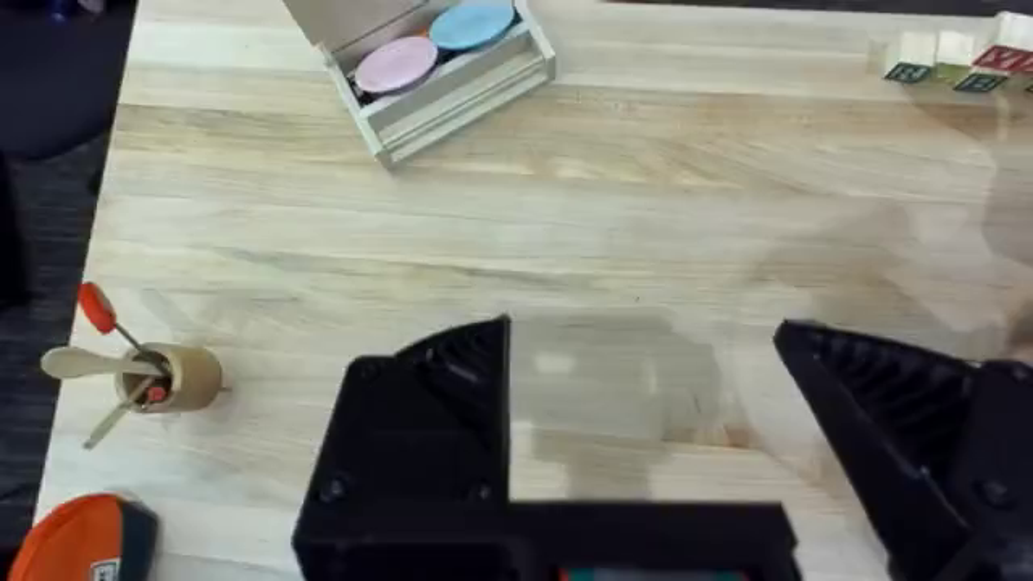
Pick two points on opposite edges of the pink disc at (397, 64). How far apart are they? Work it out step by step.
Real span: about 7.9 cm
Edge pixels: (357, 85), (435, 46)
Span in the image = sqrt((435 - 357)^2 + (85 - 46)^2) = 87 px
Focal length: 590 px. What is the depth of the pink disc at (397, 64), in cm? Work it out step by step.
Distance from the camera = focal length * real span / span in the image = 590 * 7.9 / 87 = 53.6 cm
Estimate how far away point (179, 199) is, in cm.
57.5
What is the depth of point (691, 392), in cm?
50.8
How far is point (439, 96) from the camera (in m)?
0.55
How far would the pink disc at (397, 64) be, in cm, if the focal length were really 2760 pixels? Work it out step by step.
Distance from the camera = focal length * real span / span in the image = 2760 * 7.9 / 87 = 250.6 cm
